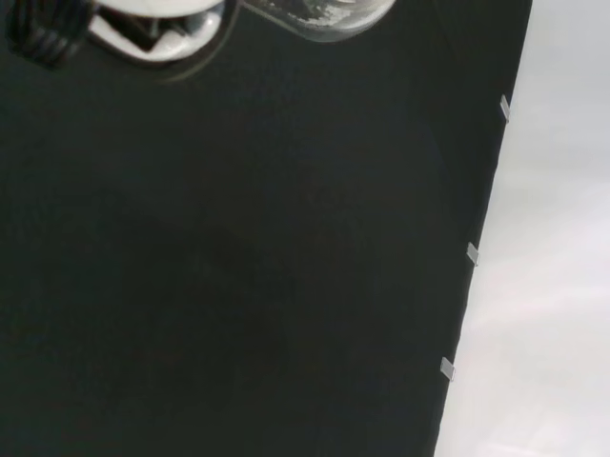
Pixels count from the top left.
(1) distance from camera to the spot at pixel <87, 237> (centimeters)?
Solution: 33.0 centimetres
(2) Which has more distance from the camera: the spot at pixel <209, 257> or the spot at pixel <133, 87>?
Solution: The spot at pixel <209, 257>
(3) how far away is the spot at pixel <456, 147> from the spot at pixel <87, 237>
In centimeters, please.
Solution: 55.2 centimetres
(4) Depth reading at the spot at pixel <456, 147> (centimeters)?
Solution: 76.6 centimetres
(5) Determine whether the spot at pixel <96, 293> or the spot at pixel <485, 432> is closer to the camera.
Solution: The spot at pixel <96, 293>
(6) Tell me the distance from the camera to the spot at pixel <380, 417>. In centimeters, please.
Solution: 62.0 centimetres
